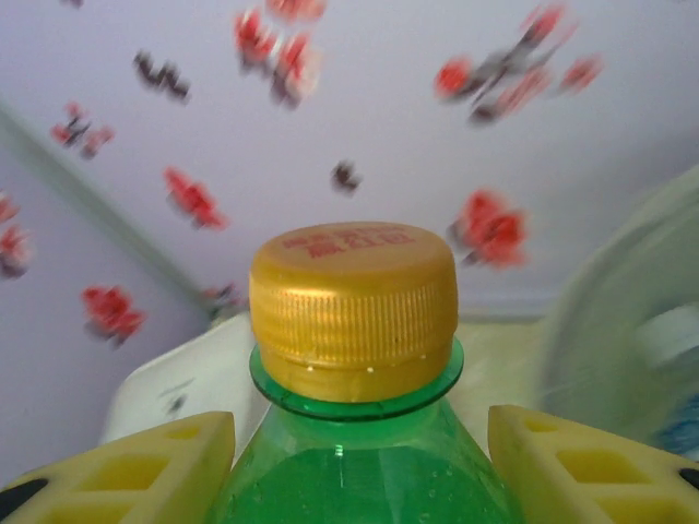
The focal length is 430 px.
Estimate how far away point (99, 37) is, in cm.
45.8
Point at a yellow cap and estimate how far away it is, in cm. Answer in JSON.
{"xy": [353, 299], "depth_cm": 6.3}
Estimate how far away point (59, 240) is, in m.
0.675
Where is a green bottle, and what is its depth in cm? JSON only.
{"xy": [360, 441], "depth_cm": 6.8}
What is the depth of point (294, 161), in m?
0.497
